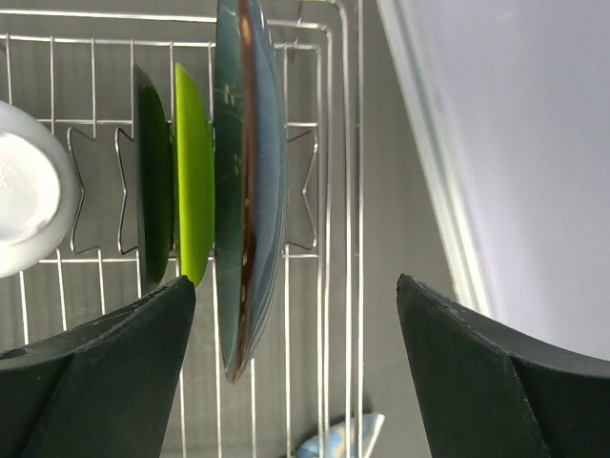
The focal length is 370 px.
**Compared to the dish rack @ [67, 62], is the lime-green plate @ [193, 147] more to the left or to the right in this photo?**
right

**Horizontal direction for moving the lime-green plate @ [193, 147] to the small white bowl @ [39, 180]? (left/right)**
left

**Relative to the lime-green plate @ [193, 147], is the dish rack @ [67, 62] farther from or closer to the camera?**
farther

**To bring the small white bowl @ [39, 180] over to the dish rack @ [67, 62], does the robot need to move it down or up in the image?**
up

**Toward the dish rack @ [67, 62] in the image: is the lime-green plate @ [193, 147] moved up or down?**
up

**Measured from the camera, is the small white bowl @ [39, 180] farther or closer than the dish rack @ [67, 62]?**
closer

